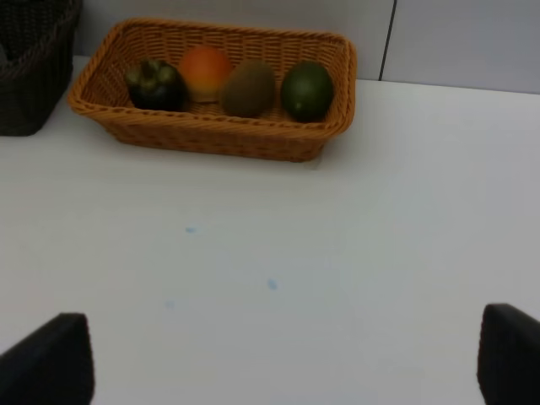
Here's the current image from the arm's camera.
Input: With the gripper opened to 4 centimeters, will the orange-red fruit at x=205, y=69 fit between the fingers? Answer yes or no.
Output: No
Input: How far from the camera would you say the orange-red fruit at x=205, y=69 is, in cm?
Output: 60.4 centimeters
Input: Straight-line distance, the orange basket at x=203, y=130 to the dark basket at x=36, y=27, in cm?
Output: 32.8 centimeters
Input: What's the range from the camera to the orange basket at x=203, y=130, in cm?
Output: 52.1 centimeters
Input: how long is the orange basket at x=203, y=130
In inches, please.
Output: 11.6 inches
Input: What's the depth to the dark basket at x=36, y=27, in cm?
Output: 68.1 centimeters
